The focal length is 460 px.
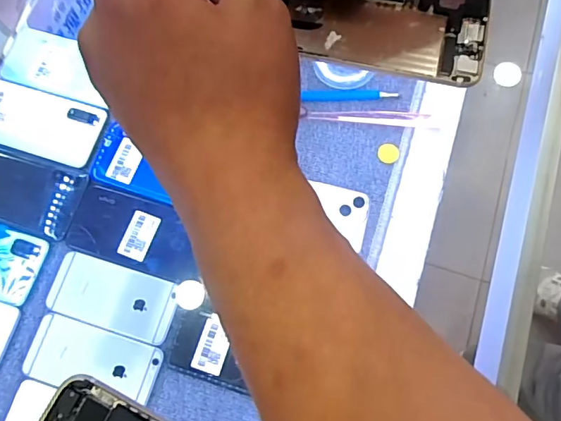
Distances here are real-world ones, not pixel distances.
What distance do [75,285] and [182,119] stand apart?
38.4 centimetres

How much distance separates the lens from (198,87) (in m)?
0.172

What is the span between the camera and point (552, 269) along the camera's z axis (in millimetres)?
1073

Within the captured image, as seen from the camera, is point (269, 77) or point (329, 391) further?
point (269, 77)

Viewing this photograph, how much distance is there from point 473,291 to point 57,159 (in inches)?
37.14

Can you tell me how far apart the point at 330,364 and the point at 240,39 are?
0.120 metres

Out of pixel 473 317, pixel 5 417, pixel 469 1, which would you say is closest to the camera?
pixel 469 1

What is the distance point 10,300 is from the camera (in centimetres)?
49.4

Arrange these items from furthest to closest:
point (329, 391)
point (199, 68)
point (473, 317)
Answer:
point (473, 317), point (199, 68), point (329, 391)

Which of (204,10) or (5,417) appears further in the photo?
(5,417)

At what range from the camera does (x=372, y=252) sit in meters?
0.496

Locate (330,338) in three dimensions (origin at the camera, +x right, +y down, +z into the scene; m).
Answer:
(0.017, 0.043, 0.155)

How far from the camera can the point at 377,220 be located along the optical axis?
504 millimetres

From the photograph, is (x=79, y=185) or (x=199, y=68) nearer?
(x=199, y=68)

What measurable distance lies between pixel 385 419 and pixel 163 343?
1.226 ft

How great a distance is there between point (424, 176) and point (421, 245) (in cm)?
8.0

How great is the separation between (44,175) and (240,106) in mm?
433

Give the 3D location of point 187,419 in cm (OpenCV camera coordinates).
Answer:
(-9.2, 20.8, 46.4)

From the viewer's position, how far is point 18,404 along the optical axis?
18.41 inches

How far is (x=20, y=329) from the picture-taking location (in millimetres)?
487

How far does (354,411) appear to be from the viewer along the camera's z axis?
14.7 centimetres

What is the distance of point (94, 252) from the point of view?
50.2 cm

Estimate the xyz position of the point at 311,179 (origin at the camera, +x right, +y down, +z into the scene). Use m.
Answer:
(0.035, -0.035, 0.517)
